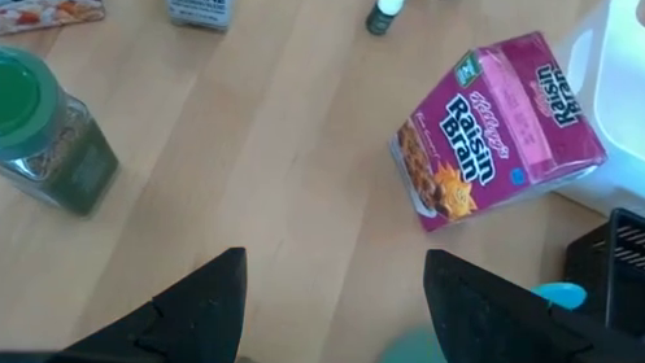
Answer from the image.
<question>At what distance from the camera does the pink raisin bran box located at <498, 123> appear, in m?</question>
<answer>0.20</answer>
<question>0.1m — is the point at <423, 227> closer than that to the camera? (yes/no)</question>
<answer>No.</answer>
